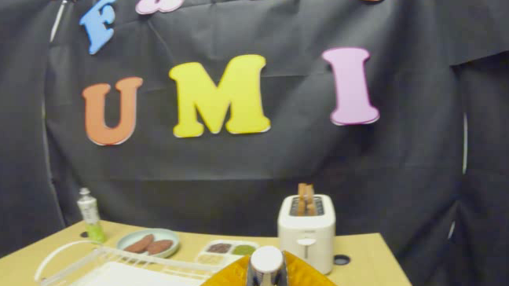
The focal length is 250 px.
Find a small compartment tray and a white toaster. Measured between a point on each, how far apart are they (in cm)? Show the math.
Small compartment tray: pixel (226, 250), depth ≈ 65.8 cm
White toaster: pixel (306, 229), depth ≈ 50.5 cm
Difference in the image plane ≈ 23.3 cm
Depth difference = 65.8 − 50.5 = 15.3 cm
Total distance = √(difference in the image plane² + depth difference²) = √(23.3² + 15.3²) = 27.9 cm
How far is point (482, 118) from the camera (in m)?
0.608
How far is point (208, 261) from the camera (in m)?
0.596
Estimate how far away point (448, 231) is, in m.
0.791
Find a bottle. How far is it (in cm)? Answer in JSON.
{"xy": [90, 216], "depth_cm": 61.6}
